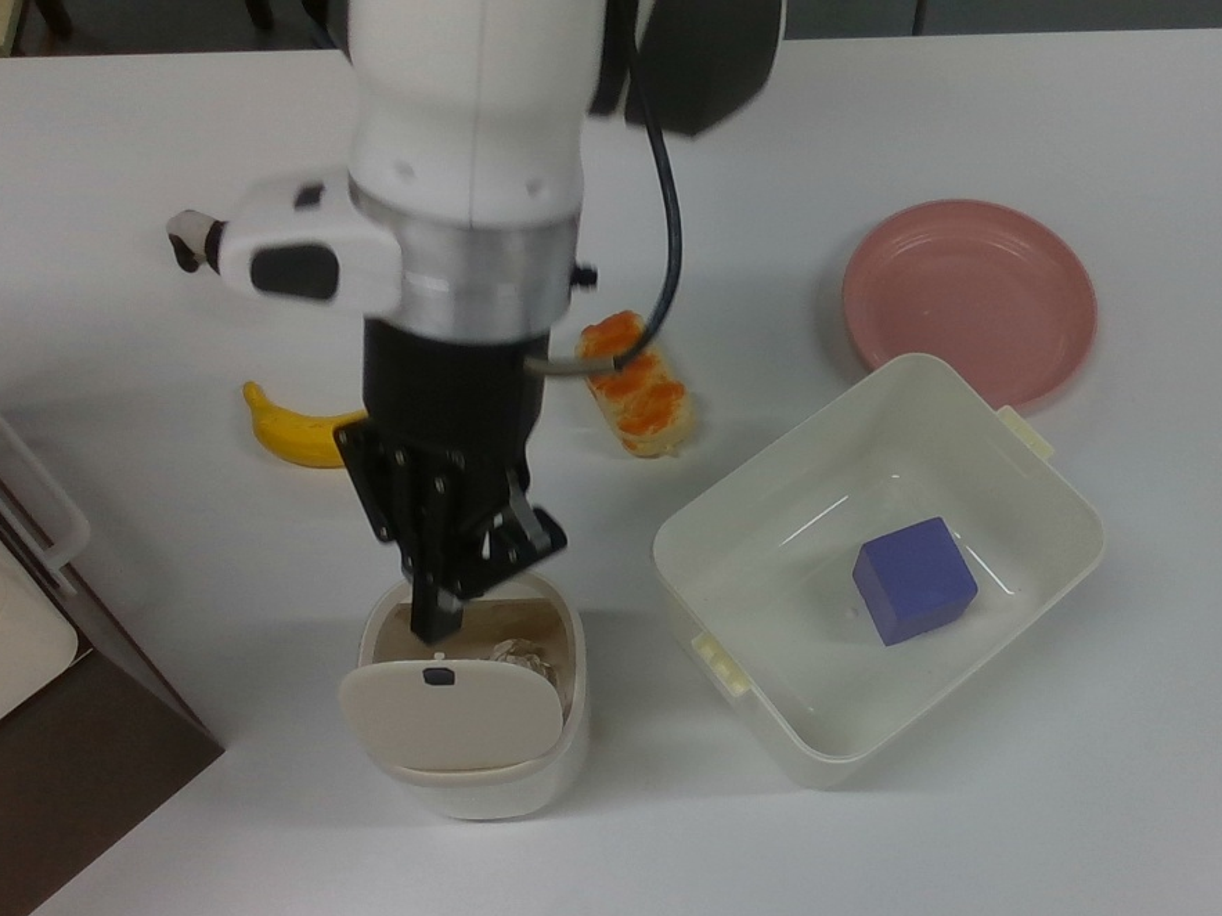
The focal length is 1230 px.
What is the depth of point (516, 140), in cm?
42.7
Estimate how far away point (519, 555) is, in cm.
51.6
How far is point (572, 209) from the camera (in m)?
0.463
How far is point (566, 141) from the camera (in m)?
0.444
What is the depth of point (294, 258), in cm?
44.8
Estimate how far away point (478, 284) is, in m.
0.450
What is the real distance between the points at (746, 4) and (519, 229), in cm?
13.8
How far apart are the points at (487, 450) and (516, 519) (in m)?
0.035
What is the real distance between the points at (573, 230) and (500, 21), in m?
0.089
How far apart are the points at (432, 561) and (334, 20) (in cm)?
22.9
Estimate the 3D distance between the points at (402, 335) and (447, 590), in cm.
13.5
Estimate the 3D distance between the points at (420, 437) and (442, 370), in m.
0.034
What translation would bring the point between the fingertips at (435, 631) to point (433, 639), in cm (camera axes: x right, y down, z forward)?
0.1, 0.3, -0.9
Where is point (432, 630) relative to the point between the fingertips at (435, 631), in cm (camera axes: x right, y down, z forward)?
0.2, -0.2, -1.4
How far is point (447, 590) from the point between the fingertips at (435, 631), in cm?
4.1
